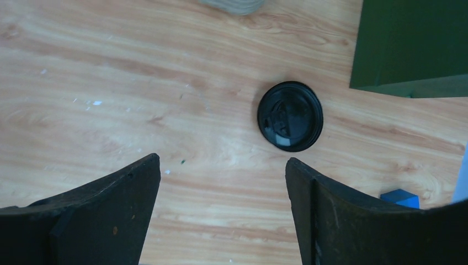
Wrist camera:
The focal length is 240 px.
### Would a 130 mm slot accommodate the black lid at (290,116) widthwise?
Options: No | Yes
Yes

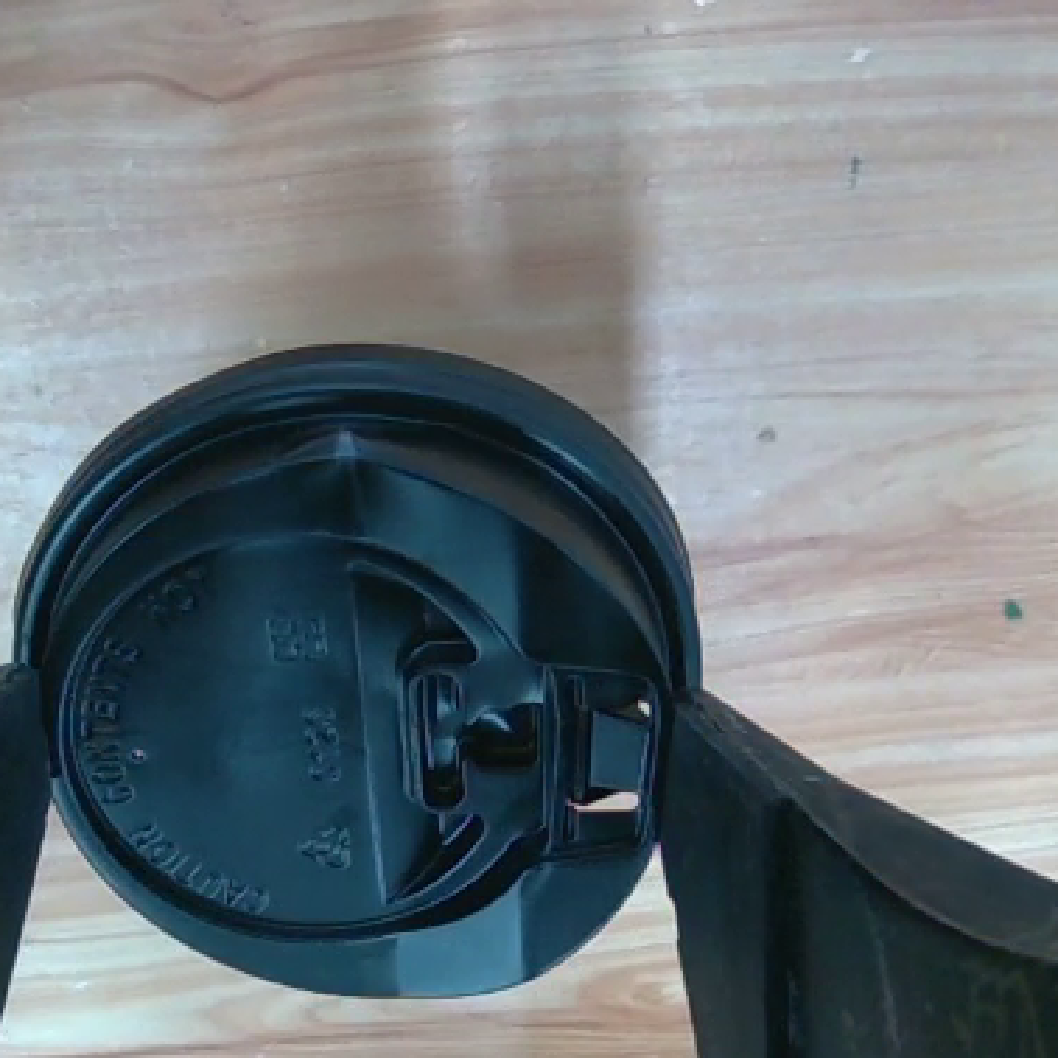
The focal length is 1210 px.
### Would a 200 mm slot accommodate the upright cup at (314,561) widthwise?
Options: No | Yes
Yes

